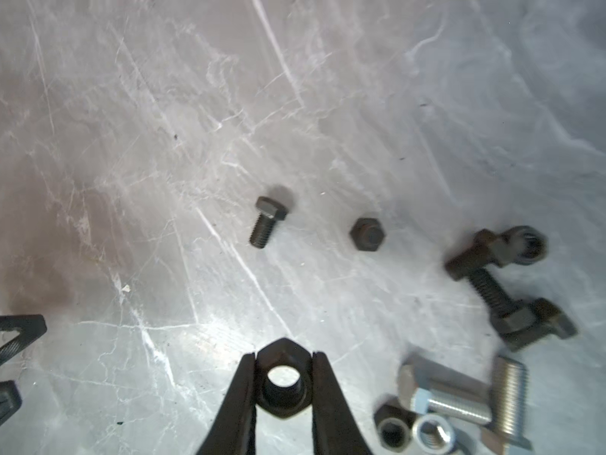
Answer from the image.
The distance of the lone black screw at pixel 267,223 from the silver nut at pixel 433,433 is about 6.5 inches.
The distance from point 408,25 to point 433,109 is 2.5 inches.
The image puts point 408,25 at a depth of 7.5 inches.
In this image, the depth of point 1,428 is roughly 8.7 inches.
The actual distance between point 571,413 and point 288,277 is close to 7.6 inches.
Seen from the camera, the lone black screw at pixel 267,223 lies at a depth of 7.1 inches.
